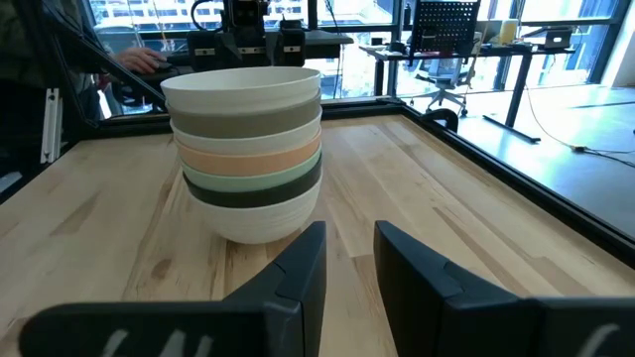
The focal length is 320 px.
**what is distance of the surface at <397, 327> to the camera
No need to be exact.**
8 cm.

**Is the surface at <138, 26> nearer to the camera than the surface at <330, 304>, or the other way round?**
The surface at <330, 304>.

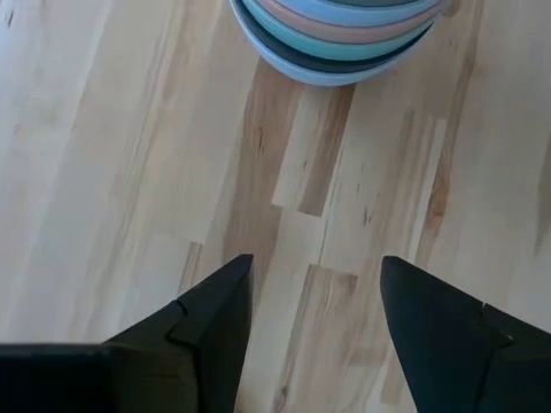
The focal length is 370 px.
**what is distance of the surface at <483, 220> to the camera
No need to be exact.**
32 cm.

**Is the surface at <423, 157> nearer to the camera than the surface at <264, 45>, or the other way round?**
The surface at <264, 45>.

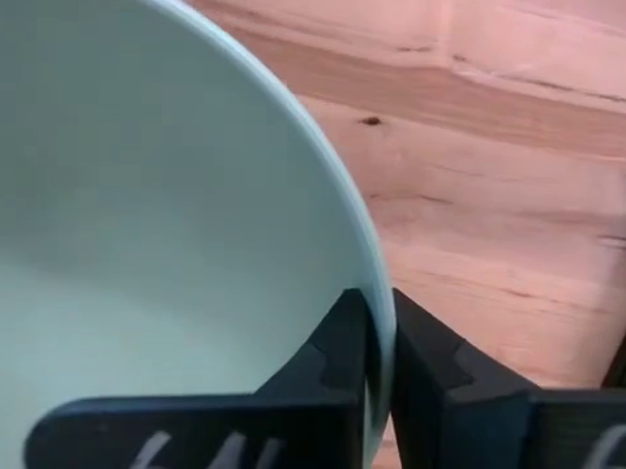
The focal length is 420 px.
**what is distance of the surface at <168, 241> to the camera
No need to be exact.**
13 cm.

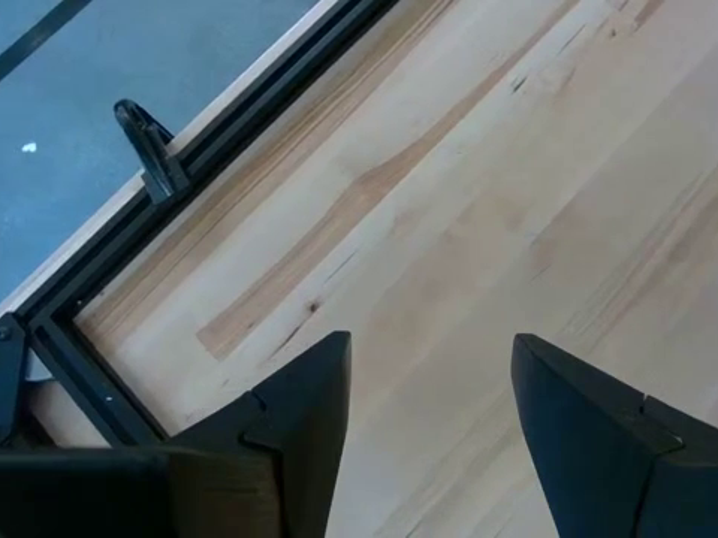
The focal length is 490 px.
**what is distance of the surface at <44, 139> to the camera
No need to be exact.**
143 cm.

